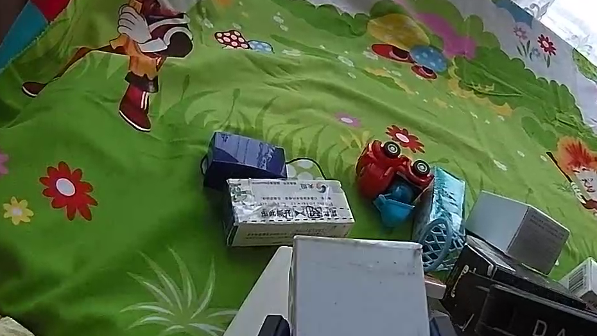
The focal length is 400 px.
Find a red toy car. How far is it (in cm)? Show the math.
Pixel: (381, 162)
Edges: (356, 170), (429, 166)
Apparent size = sqrt((429 - 356)^2 + (170 - 166)^2) = 73 px
Real size ≈ 5.4 cm
Depth = focal length * real size / apparent size = 400 * 5.4 / 73 = 29.6 cm
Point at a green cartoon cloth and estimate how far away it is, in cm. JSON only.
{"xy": [207, 5], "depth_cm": 33.0}
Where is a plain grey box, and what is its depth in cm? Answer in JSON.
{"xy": [517, 228], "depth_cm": 24.0}
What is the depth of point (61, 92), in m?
0.18
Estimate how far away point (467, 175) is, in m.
0.38
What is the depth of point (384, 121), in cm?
37.0
